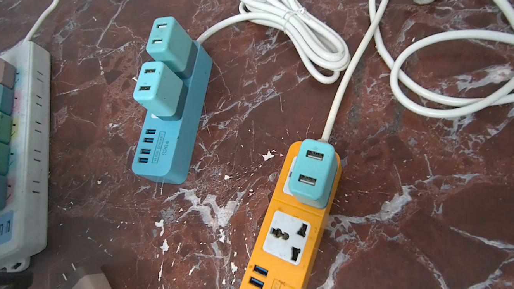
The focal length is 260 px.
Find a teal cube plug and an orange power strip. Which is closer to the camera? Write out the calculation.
Teal cube plug: at (160, 93), depth ~ 25.2 cm
Orange power strip: at (284, 252), depth ~ 22.2 cm
Comparison: 22.2 < 25.2
Answer: orange power strip
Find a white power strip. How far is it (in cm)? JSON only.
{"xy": [7, 236], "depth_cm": 29.6}
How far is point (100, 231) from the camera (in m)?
0.306
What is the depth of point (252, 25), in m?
0.344
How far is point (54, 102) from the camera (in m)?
0.390
